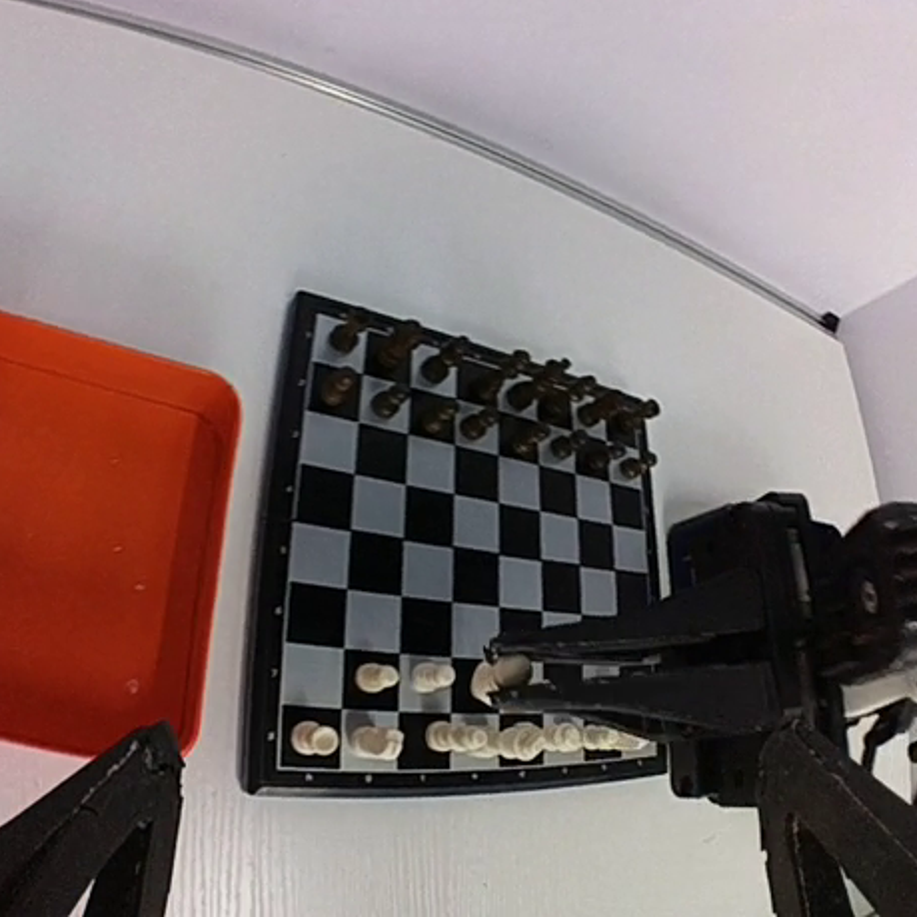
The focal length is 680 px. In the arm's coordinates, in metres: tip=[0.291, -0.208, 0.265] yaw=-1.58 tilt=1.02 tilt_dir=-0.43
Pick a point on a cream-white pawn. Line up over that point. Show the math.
Cream-white pawn: at (376, 678)
Spot straight below the gripper: (192, 733)
Offset right in the image ~ 0.093 m
Offset up in the image ~ 0.034 m
Image right, in the arm's axes = (cos(yaw), sin(yaw)) = (cos(-1.58), sin(-1.58)) = (-0.009, -1.000)
Image up, in the arm's axes = (-sin(yaw), cos(yaw)) = (1.000, -0.009)
Move = offset right * image right + offset up * image up = 0.093 * (-0.009, -1.000) + 0.034 * (1.000, -0.009) = (0.033, -0.093) m
New position = tip + move = (0.291, -0.208) + (0.033, -0.093) = (0.324, -0.301) m
Distance to move = sqrt(0.033**2 + (-0.093)**2) = 0.099 m
Lined up before the move (within 0.02 m)? 0.099 >= 0.02, so no
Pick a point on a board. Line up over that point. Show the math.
Board: at (412, 546)
Spot straight below the gripper: (192, 733)
Offset right in the image ~ 0.120 m
Offset up in the image ~ 0.111 m
Image right, in the arm's axes = (cos(yaw), sin(yaw)) = (cos(-1.58), sin(-1.58)) = (-0.009, -1.000)
Image up, in the arm's axes = (-sin(yaw), cos(yaw)) = (1.000, -0.009)
Move = offset right * image right + offset up * image up = 0.120 * (-0.009, -1.000) + 0.111 * (1.000, -0.009) = (0.110, -0.121) m
New position = tip + move = (0.291, -0.208) + (0.110, -0.121) = (0.401, -0.329) m
Distance to move = sqrt(0.110**2 + (-0.121)**2) = 0.164 m
Lined up before the move (within 0.02 m)? 0.164 >= 0.02, so no
